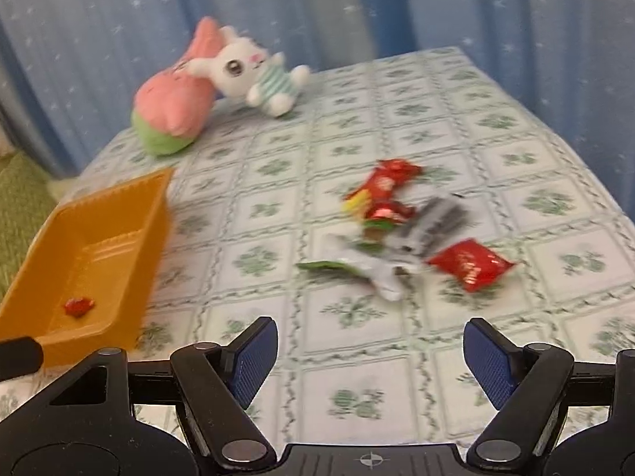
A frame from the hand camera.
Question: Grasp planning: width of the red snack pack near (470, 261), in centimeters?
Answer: 3.4 cm

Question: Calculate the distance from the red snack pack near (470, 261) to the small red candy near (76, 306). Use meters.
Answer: 0.426 m

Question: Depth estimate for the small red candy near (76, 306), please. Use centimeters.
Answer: 40.8 cm

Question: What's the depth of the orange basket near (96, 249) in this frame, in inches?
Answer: 20.5 in

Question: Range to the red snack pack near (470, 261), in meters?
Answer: 0.339 m

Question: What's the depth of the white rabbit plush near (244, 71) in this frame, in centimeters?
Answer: 65.3 cm

